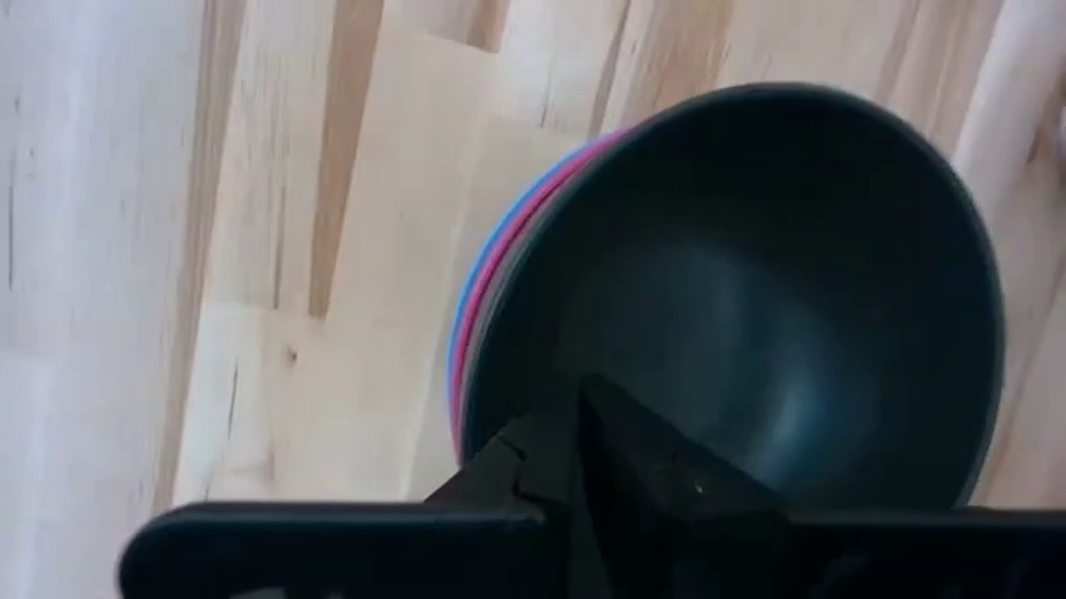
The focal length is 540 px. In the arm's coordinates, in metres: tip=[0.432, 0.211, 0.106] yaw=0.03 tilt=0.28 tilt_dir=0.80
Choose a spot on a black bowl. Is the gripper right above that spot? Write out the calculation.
Black bowl: pixel (783, 300)
Where the gripper would land: (543, 350)
Error right in the image: about 0.074 m
Error up in the image: about 0.012 m
Image right, in the arm's axes = (cos(yaw), sin(yaw)) = (cos(0.03), sin(0.03)) = (1.000, 0.030)
Image up, in the arm's axes = (-sin(yaw), cos(yaw)) = (-0.030, 1.000)
Move = error right * image right + error up * image up = 0.074 * (1.000, 0.030) + 0.012 * (-0.030, 1.000) = (0.074, 0.014) m
New position = tip + move = (0.432, 0.211) + (0.074, 0.014) = (0.506, 0.225) m
Distance to move = sqrt(0.074^2 + 0.014^2) = 0.075 m
Lined up (within 0.02 m)? 0.075 >= 0.02, so no
